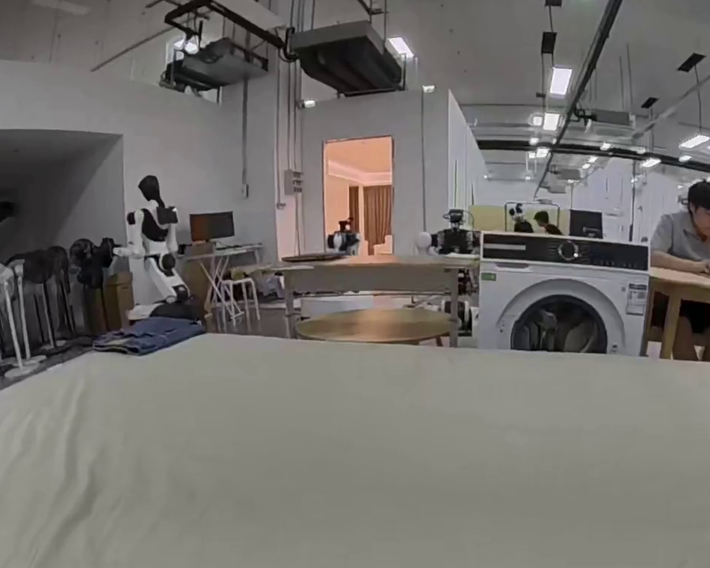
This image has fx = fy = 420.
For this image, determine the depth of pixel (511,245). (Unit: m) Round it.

1.3

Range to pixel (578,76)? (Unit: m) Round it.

6.2

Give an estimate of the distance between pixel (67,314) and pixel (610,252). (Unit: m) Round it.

5.2

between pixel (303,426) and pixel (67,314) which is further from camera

pixel (67,314)

